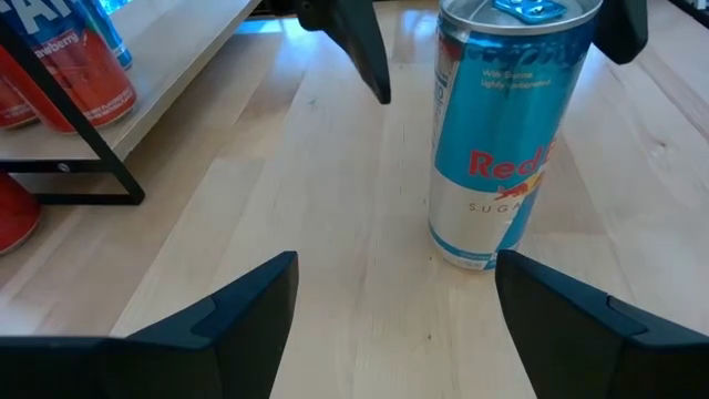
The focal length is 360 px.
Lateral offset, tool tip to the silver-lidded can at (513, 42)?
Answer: 39 mm to the right
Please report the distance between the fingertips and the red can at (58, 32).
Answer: Around 252 mm
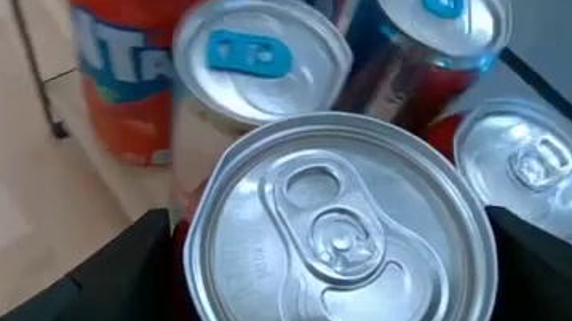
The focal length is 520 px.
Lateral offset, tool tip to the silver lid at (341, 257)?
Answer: 1 mm to the right
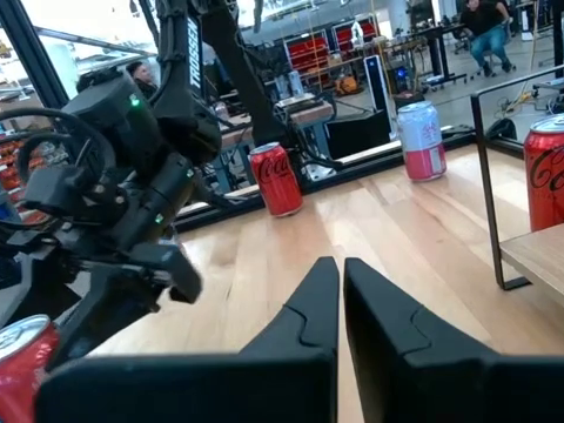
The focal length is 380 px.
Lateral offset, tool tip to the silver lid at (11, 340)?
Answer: 211 mm to the left
